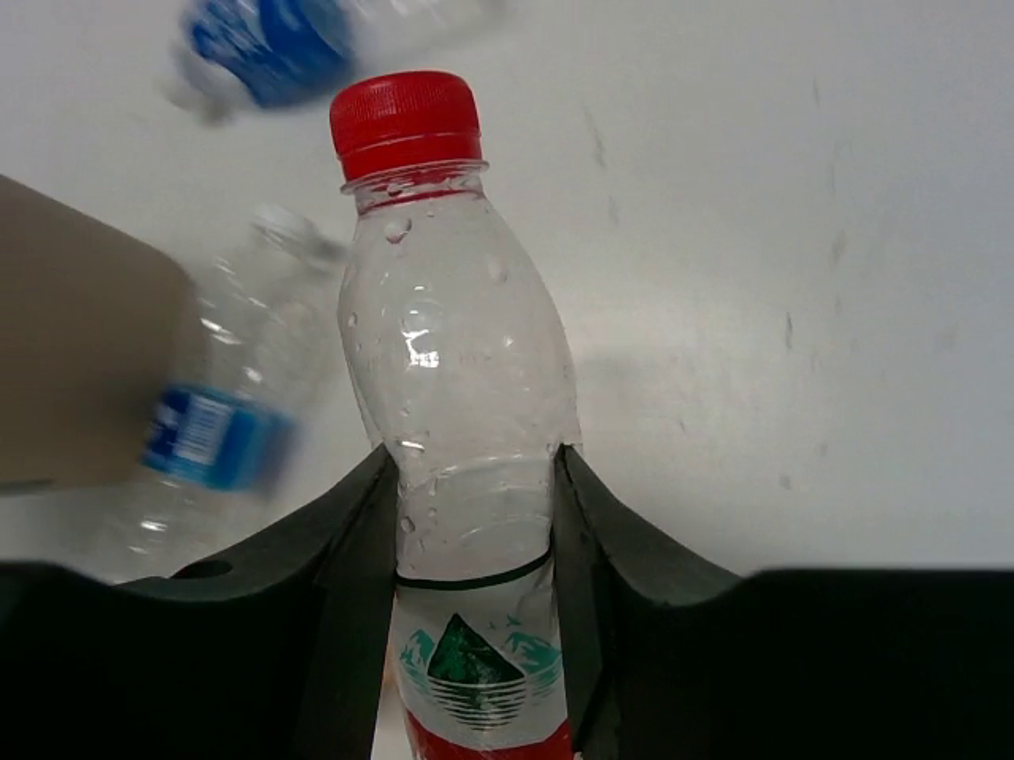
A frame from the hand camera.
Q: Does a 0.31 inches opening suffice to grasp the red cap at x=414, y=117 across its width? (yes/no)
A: no
